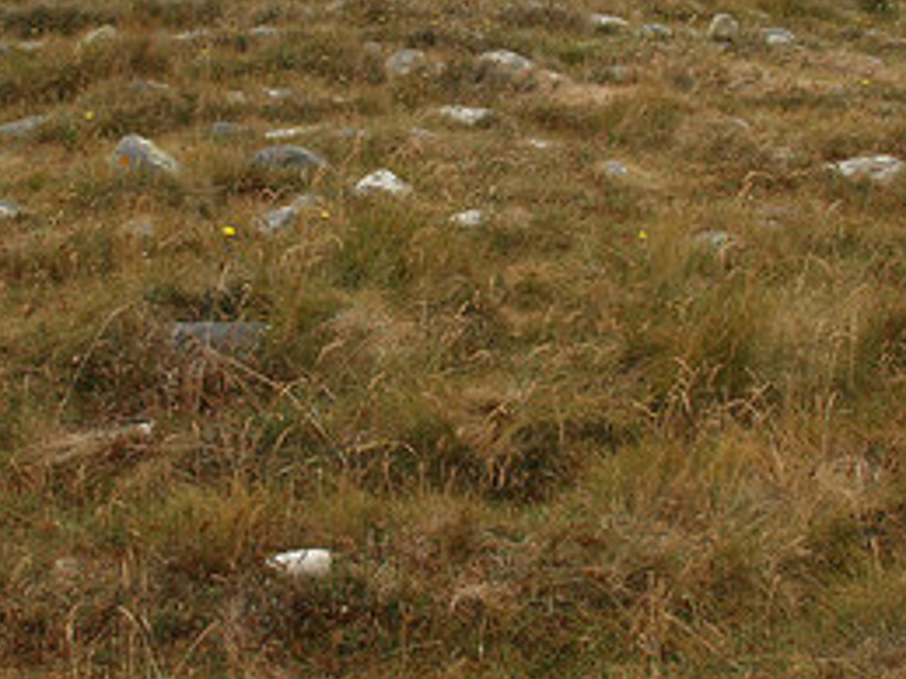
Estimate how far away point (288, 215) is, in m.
5.426
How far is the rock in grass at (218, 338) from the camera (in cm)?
436.7
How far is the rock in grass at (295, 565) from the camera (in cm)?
333.0
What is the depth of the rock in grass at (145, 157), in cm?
602.7
